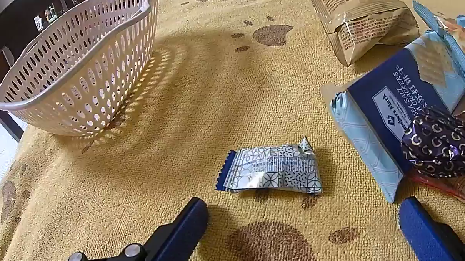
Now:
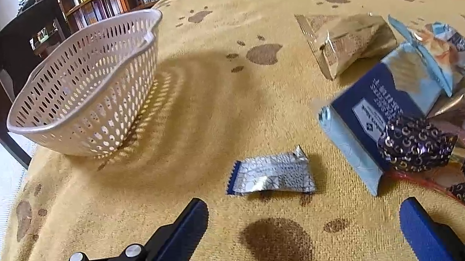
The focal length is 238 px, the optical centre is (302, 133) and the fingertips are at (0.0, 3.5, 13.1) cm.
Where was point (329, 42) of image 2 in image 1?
[346, 24]
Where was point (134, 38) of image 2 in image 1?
[132, 11]
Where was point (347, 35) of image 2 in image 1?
[366, 18]
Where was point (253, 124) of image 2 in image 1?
[254, 109]
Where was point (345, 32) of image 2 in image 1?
[364, 14]
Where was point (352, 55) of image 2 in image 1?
[370, 40]
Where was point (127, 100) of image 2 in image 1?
[116, 76]
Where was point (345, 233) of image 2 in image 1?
[353, 245]
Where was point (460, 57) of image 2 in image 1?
out of view
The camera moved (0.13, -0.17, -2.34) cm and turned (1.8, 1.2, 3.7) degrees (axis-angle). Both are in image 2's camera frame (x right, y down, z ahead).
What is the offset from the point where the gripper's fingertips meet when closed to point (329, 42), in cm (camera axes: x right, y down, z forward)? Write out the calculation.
Same point in image 1: (346, 24)
Lens distortion: too large to triangulate
Depth by eye ~ 19.2 cm
Right of the camera ~ 2.3 cm
Down from the camera ~ -7.9 cm
From the fingertips = (right, down, depth) - fingertips = (2.3, -7.9, 19.2) - (0.0, 3.5, 13.1) = (2.3, -11.4, 6.1) cm
Between the fingers? no
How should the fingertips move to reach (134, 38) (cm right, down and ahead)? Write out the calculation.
Same point in image 1: (132, 11)
Lens distortion: too large to triangulate
Depth by eye ~ 19.3 cm
Right of the camera ~ -18.2 cm
Down from the camera ~ -10.3 cm
From the fingertips = (right, down, depth) - fingertips = (-18.2, -10.3, 19.3) - (0.0, 3.5, 13.1) = (-18.2, -13.8, 6.2) cm
Between the fingers? no
